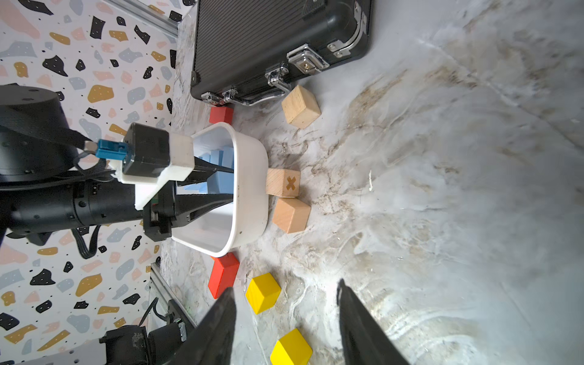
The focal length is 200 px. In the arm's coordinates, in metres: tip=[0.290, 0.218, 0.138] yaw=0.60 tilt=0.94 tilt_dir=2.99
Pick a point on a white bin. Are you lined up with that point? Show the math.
White bin: at (242, 222)
Going straight down, the gripper lands at: (386, 255)
Error right in the picture ≈ -0.141 m
Error up in the picture ≈ 0.022 m
Picture right, in the arm's axes = (cos(yaw), sin(yaw)) = (cos(0.60), sin(0.60)) = (0.825, 0.565)
Picture up, in the arm's axes = (-sin(yaw), cos(yaw)) = (-0.565, 0.825)
Move = error right × picture right + error up × picture up = -0.141 × (0.825, 0.565) + 0.022 × (-0.565, 0.825) = (-0.129, -0.062) m
Target = tip + move = (0.290, 0.218) + (-0.129, -0.062) = (0.161, 0.156) m
Length of the move = √((-0.129)² + (-0.062)²) = 0.143 m
Lined up (within 0.02 m)? 0.143 ≥ 0.02, so no
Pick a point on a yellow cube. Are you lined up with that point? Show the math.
Yellow cube: at (264, 289)
Going straight down, the gripper lands at: (386, 255)
Error right in the picture ≈ -0.139 m
Error up in the picture ≈ -0.055 m
Picture right, in the arm's axes = (cos(yaw), sin(yaw)) = (cos(0.60), sin(0.60)) = (0.825, 0.565)
Picture up, in the arm's axes = (-sin(yaw), cos(yaw)) = (-0.565, 0.825)
Move = error right × picture right + error up × picture up = -0.139 × (0.825, 0.565) + (-0.055) × (-0.565, 0.825) = (-0.084, -0.124) m
Target = tip + move = (0.290, 0.218) + (-0.084, -0.124) = (0.206, 0.094) m
Length of the move = √((-0.084)² + (-0.124)²) = 0.150 m
Lined up (within 0.02 m)? 0.150 ≥ 0.02, so no
